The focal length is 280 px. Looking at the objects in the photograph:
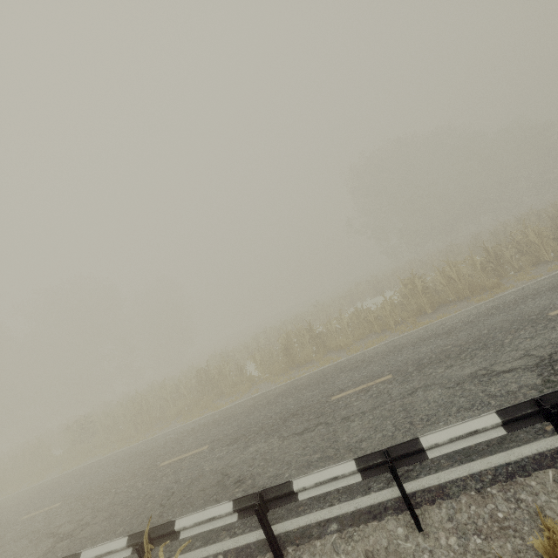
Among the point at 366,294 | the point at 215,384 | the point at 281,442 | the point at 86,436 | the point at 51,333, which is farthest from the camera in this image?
the point at 51,333

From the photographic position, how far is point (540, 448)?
3.75 metres

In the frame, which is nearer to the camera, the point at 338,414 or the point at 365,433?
the point at 365,433

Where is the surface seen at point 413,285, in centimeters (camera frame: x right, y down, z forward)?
(620, 30, 1285)

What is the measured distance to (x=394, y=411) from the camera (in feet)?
19.4

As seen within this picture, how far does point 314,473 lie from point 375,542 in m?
1.05

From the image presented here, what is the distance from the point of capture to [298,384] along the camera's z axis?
34.8 feet

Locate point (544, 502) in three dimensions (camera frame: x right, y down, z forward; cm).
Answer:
(307, 259, 323)

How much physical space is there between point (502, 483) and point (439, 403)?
75.3 inches

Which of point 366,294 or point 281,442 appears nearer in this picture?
point 281,442

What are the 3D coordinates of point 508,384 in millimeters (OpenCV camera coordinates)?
(4233, 1952, 5141)

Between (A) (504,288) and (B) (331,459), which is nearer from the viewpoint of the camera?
(B) (331,459)

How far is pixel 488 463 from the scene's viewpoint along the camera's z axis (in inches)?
153

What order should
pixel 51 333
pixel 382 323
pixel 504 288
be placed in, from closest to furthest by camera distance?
pixel 504 288
pixel 382 323
pixel 51 333

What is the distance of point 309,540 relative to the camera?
4086 mm
